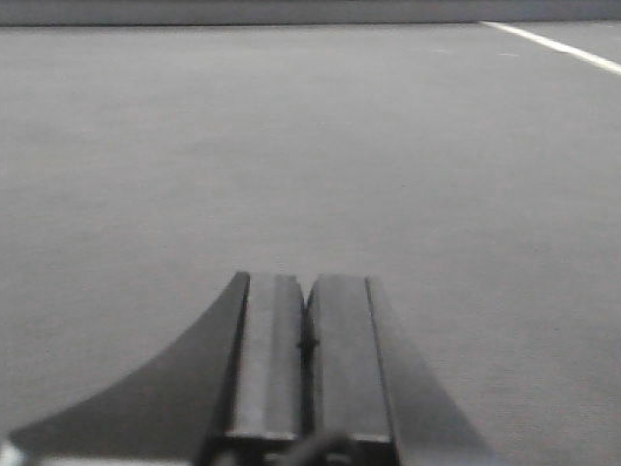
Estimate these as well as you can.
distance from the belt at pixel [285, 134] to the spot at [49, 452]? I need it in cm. 48.8 cm.
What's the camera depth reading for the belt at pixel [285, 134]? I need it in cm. 53.6 cm.
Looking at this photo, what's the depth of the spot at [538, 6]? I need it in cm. 125.5 cm.
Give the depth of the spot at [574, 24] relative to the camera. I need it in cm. 125.5 cm.
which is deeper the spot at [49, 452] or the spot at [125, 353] The spot at [125, 353].
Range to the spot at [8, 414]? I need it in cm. 26.0 cm.
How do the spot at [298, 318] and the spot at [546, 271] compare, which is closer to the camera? The spot at [298, 318].
